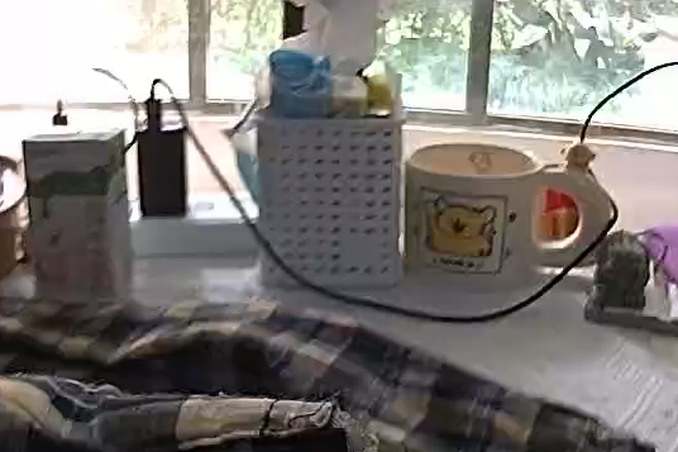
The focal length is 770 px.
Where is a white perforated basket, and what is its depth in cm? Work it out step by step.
Position in the image: (325, 174)
Endpoints: (328, 282), (329, 119)
Size in pixels = √((329 - 328)² + (282 - 119)²) = 163 px
Actual size ≈ 10.8 cm
Depth = focal length × actual size / size in pixels = 770 × 10.8 / 163 = 51.0 cm
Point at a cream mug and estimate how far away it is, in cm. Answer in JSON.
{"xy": [473, 196], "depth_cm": 49.3}
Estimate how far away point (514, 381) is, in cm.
40.6
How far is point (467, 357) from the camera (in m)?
0.427
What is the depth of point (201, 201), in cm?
58.7
